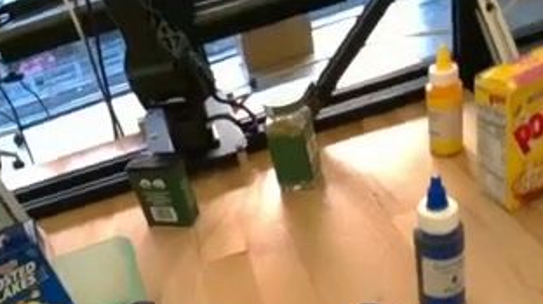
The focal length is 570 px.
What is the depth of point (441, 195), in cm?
38.6
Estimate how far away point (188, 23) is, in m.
1.059
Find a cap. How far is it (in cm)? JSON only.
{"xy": [437, 209], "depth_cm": 38.8}
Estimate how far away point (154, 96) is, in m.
0.654
